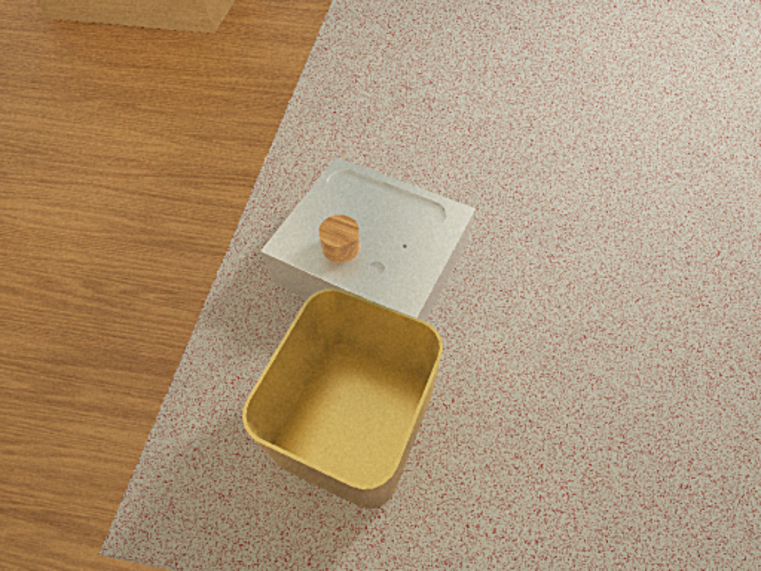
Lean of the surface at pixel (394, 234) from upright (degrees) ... 90
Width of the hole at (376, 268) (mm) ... 17
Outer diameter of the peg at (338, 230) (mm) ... 41
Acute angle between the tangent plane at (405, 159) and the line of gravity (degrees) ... 90
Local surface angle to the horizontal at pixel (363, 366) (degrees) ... 0
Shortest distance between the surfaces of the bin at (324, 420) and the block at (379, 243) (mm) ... 21
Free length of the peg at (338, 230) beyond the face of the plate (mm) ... 28
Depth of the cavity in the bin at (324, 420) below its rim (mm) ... 109
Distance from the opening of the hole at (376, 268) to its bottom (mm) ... 4
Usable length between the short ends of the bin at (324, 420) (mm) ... 137
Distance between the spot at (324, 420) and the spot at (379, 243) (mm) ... 190
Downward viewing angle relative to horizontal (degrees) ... 58
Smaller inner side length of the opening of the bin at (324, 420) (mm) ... 121
